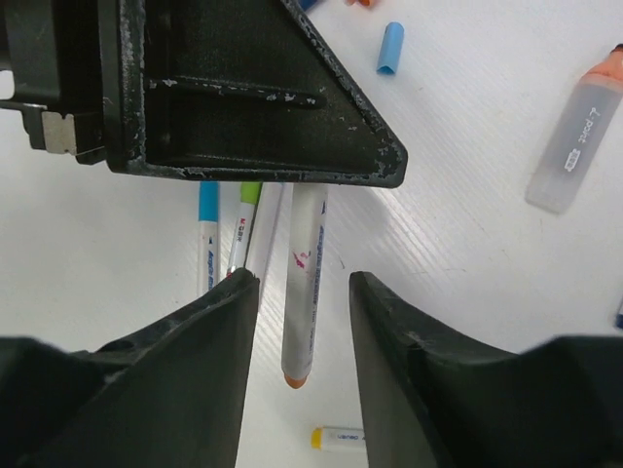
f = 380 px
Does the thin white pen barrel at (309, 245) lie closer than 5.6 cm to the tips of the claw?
Yes
